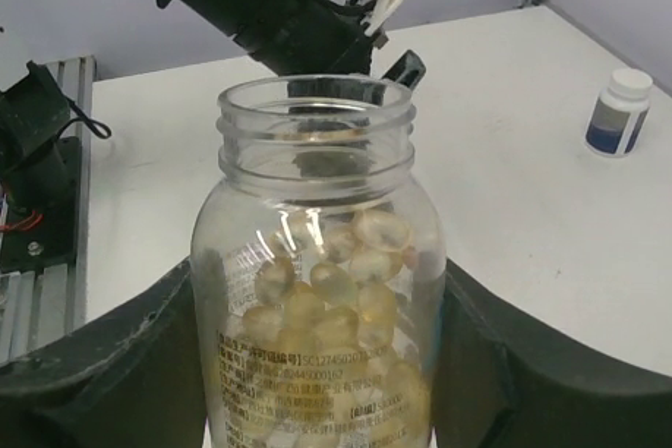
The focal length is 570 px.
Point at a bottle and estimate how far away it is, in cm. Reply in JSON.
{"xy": [319, 249], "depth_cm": 9.6}
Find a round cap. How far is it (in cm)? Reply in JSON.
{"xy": [628, 84], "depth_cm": 57.6}
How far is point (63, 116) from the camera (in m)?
0.548
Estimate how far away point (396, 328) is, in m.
0.101
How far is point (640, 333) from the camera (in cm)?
45.6
